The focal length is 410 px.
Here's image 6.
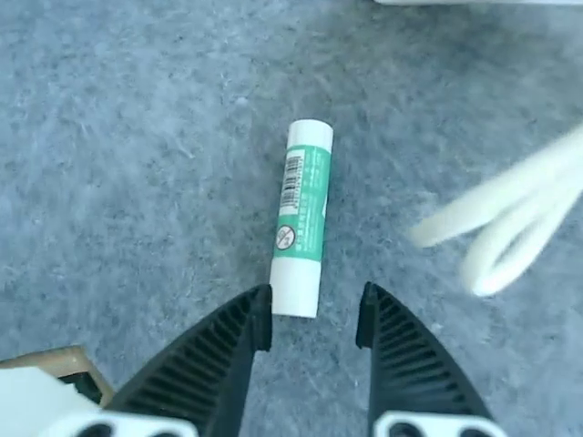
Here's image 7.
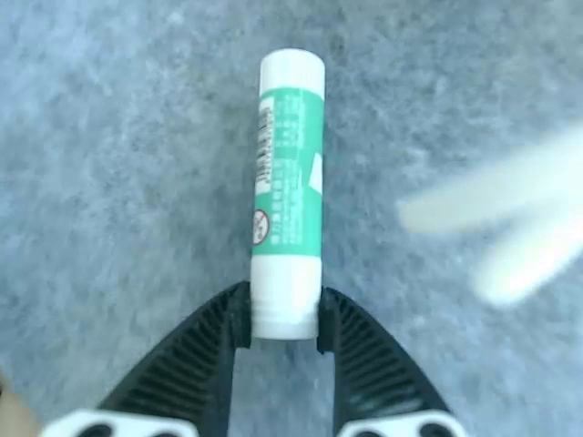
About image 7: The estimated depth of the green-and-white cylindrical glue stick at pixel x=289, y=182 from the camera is 11 cm.
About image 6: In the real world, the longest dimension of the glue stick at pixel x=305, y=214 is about 8 cm.
